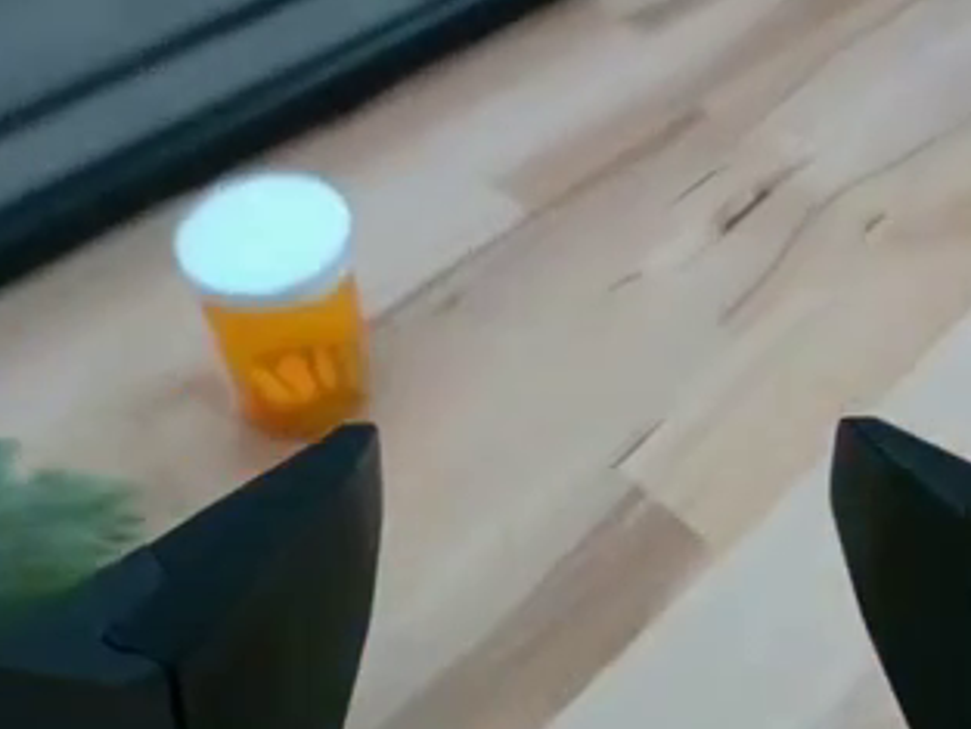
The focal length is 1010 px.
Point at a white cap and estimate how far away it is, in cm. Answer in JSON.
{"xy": [265, 231], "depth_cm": 25.9}
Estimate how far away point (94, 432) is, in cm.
29.6
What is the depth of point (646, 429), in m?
0.295
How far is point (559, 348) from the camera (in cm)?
31.7
